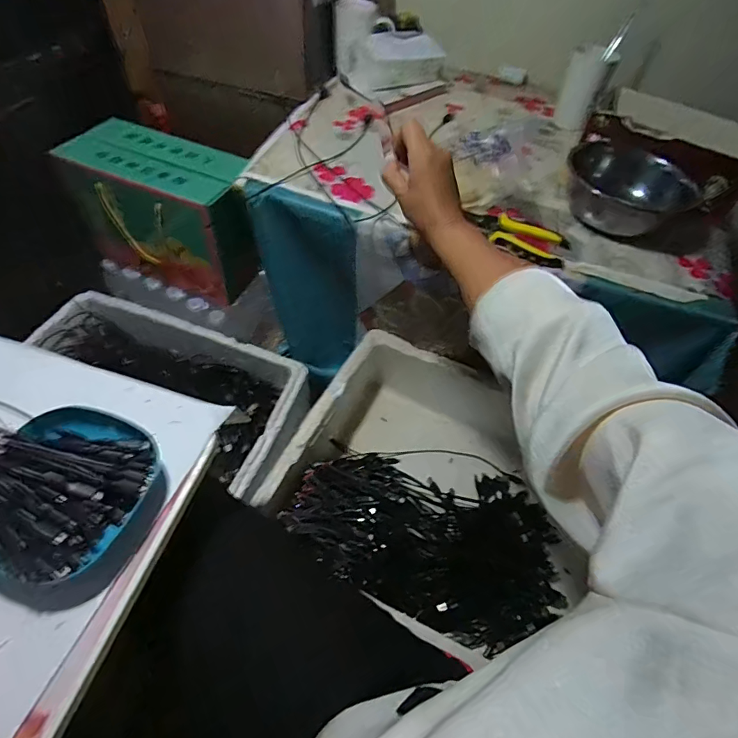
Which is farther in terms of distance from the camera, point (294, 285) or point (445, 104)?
point (445, 104)

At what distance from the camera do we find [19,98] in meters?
0.747

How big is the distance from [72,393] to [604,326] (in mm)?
491

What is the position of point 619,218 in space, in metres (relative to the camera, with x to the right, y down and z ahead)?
(0.371, -0.222, 0.663)

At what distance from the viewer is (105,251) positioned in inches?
37.24

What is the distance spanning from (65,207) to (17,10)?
299 mm

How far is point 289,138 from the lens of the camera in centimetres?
72.8

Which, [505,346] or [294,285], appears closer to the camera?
[505,346]

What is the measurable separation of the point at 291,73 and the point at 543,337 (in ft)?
2.336

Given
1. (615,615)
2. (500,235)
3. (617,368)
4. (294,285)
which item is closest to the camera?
(615,615)

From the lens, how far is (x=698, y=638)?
19.2 centimetres

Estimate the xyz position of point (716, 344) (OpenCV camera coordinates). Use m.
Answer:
(0.454, -0.031, 0.585)

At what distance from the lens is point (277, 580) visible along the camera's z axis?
515 millimetres

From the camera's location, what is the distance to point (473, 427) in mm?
883

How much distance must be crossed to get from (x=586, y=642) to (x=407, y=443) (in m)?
0.640

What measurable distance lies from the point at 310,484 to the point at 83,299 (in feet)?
2.025

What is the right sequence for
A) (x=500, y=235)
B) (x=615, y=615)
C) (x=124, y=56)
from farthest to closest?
(x=124, y=56)
(x=500, y=235)
(x=615, y=615)

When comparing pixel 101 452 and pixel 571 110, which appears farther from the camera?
pixel 571 110

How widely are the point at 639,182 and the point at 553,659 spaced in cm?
67.8

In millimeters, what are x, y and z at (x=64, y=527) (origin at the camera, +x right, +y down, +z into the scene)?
(-238, 124, 351)

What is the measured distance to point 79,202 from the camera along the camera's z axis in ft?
2.889

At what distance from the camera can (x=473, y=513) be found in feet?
2.510

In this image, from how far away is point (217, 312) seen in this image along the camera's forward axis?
0.906 m
